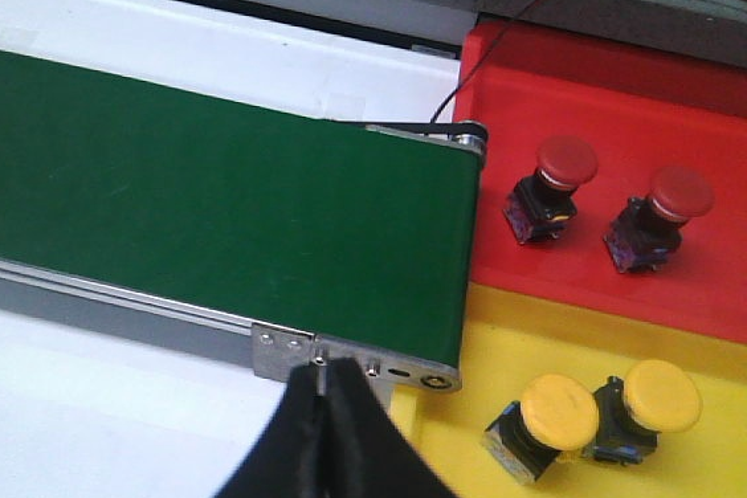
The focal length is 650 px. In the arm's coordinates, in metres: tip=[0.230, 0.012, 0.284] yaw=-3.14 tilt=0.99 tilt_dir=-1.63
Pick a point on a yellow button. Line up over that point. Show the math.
Yellow button: pixel (559, 413)
Where the gripper would land: below the picture
Error right in the picture ≈ 0.128 m
Error up in the picture ≈ 0.076 m
Picture right, in the arm's axes = (cos(yaw), sin(yaw)) = (cos(-3.14), sin(-3.14)) = (-1.000, -0.002)
Picture up, in the arm's axes = (-sin(yaw), cos(yaw)) = (0.002, -1.000)
Move = error right · picture right + error up · picture up = 0.128 · (-1.000, -0.002) + 0.076 · (0.002, -1.000) = (-0.128, -0.076) m
New position = tip + move = (0.230, 0.012) + (-0.128, -0.076) = (0.102, -0.064) m
Distance to move = √((-0.128)² + (-0.076)²) = 0.149 m
Lined up to begin with (within 0.02 m)? 0.149 ≥ 0.02, so no
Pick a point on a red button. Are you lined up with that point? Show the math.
Red button: pixel (566, 158)
Where the gripper would land: below the picture
Error right in the picture ≈ 0.165 m
Error up in the picture ≈ 0.239 m
Picture right, in the arm's axes = (cos(yaw), sin(yaw)) = (cos(-3.14), sin(-3.14)) = (-1.000, -0.002)
Picture up, in the arm's axes = (-sin(yaw), cos(yaw)) = (0.002, -1.000)
Move = error right · picture right + error up · picture up = 0.165 · (-1.000, -0.002) + 0.239 · (0.002, -1.000) = (-0.165, -0.239) m
New position = tip + move = (0.230, 0.012) + (-0.165, -0.239) = (0.065, -0.227) m
Distance to move = √((-0.165)² + (-0.239)²) = 0.290 m
Lined up (within 0.02 m)? 0.290 ≥ 0.02, so no
